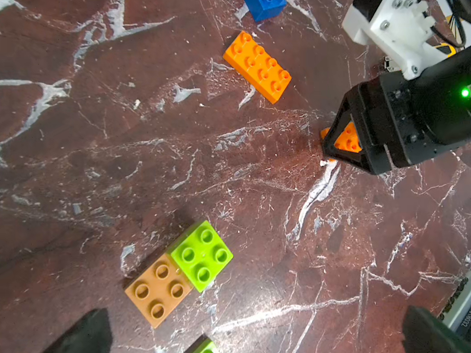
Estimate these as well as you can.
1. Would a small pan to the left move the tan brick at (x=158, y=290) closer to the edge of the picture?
no
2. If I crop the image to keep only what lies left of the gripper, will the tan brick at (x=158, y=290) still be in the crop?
yes
